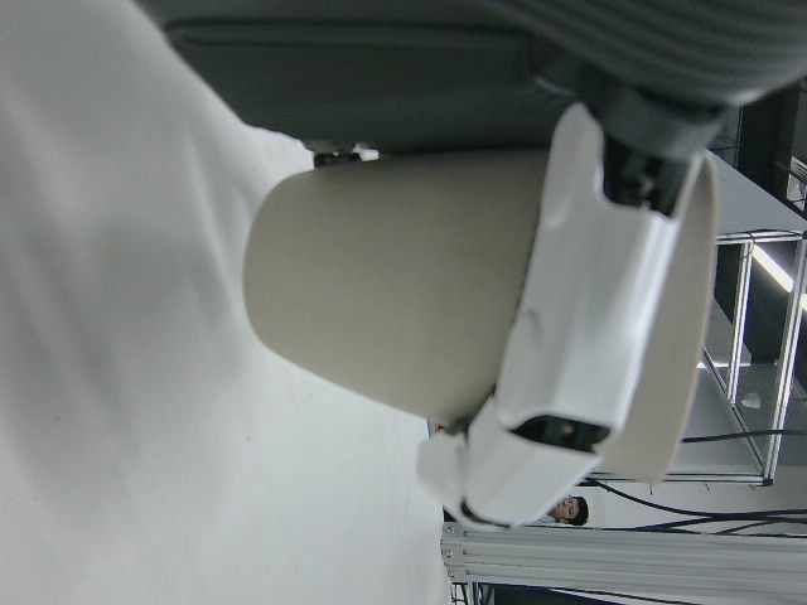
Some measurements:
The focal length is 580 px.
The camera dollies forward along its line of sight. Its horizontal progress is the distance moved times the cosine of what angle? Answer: 14 deg
